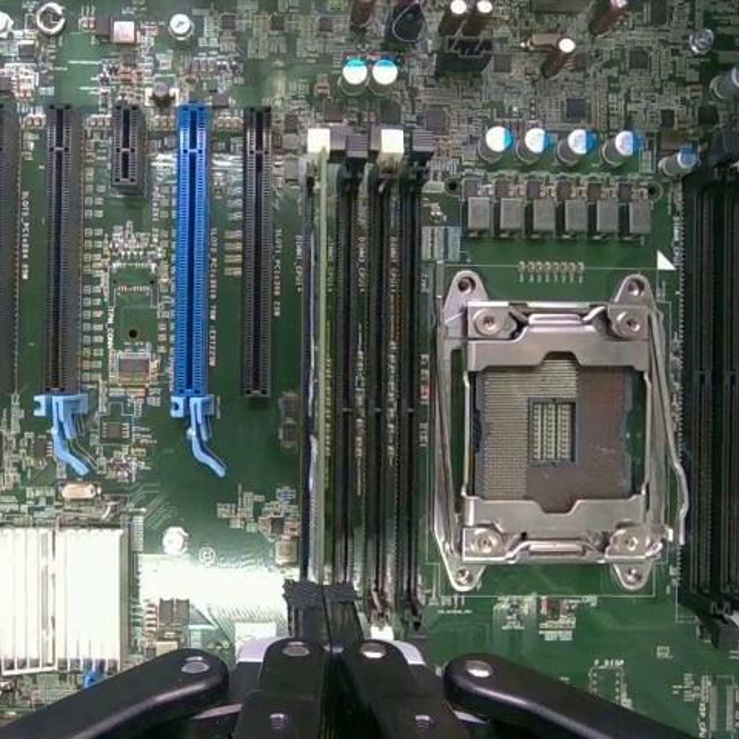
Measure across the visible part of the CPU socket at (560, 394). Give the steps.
Actual size ≈ 8.4 cm
Opposite edges: (560, 302), (560, 562)
Size in the image = 562 - 302 = 260 px
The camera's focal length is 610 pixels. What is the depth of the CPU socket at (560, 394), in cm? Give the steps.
Depth = focal length × actual size / size in the image = 610 × 8.4 / 260 = 19.7 cm
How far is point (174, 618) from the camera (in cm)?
19.6
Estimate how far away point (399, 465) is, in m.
0.20
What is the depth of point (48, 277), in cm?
19.2
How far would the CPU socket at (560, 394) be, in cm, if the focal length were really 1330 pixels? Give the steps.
Depth = focal length × actual size / size in the image = 1330 × 8.4 / 260 = 43.0 cm
